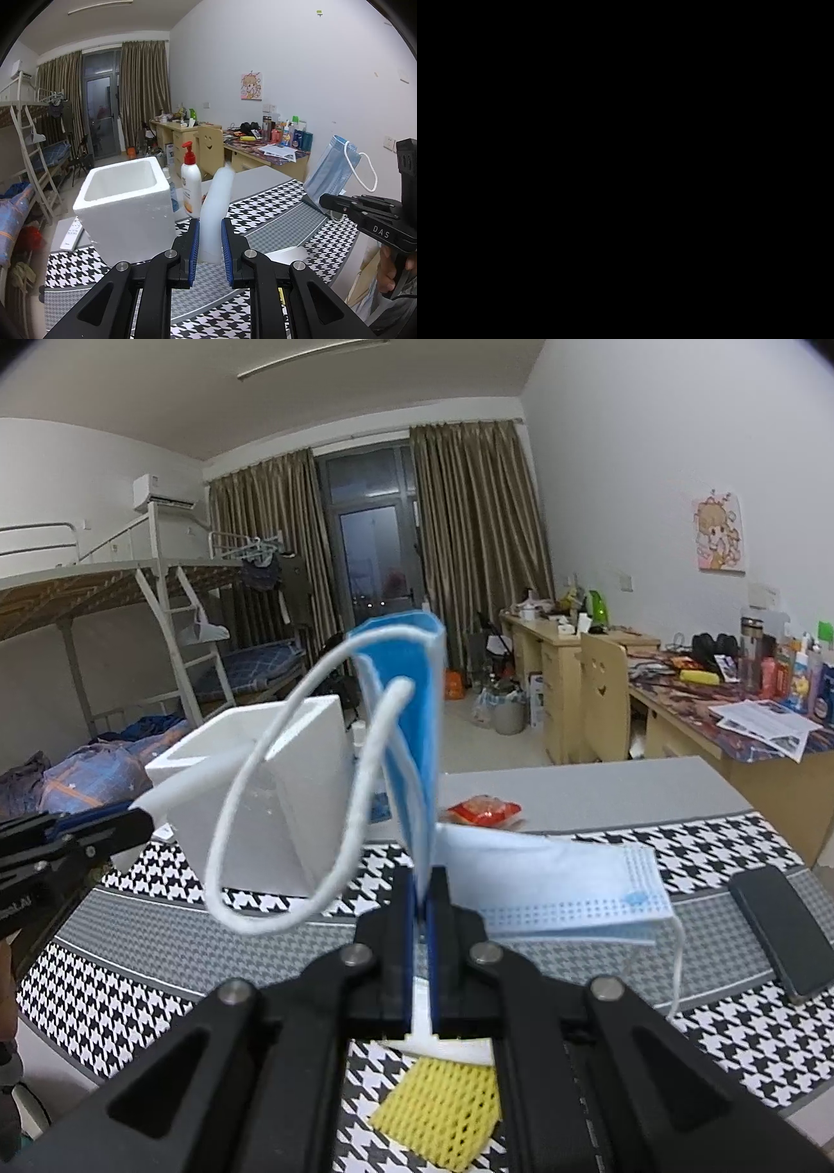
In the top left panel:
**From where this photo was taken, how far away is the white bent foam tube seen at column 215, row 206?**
0.133 meters

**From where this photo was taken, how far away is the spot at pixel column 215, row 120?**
2.148 meters

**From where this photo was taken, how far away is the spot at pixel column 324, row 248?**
0.302 meters

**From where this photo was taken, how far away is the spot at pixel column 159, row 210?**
0.257 meters

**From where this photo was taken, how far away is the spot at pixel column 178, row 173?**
2.345 meters

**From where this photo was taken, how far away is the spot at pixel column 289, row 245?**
0.329 meters

